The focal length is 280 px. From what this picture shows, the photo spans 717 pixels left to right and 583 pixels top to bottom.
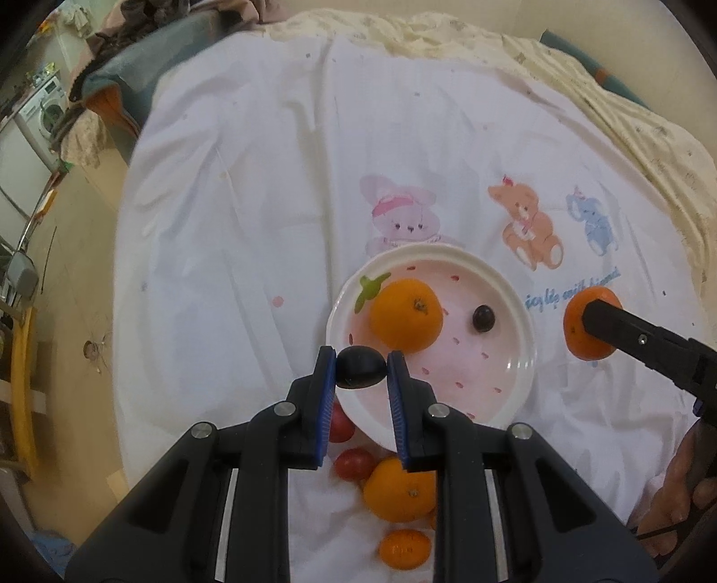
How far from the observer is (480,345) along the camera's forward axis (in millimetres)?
253

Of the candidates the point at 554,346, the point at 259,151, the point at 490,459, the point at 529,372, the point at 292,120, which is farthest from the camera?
the point at 292,120

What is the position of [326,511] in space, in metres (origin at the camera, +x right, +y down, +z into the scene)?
(-0.028, 0.188, 0.175)

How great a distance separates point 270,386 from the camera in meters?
0.213

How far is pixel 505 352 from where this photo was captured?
24.4 centimetres

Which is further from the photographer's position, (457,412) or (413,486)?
(413,486)

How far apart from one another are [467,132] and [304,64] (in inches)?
13.56

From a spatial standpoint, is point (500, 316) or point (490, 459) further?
point (500, 316)

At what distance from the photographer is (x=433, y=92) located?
0.413 m

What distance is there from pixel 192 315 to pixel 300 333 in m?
0.102

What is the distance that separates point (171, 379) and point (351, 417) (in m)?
0.154

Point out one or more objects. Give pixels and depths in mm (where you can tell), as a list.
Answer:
- cream blanket [628, 112]
- dark grape [483, 318]: 250 mm

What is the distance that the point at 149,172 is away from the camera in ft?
0.828

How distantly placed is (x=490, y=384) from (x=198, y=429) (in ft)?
0.816

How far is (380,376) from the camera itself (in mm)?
121

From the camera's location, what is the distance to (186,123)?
281mm

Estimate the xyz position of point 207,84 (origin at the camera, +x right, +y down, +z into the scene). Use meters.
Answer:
(-0.245, -0.327, 0.302)

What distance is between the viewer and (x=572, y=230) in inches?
12.16
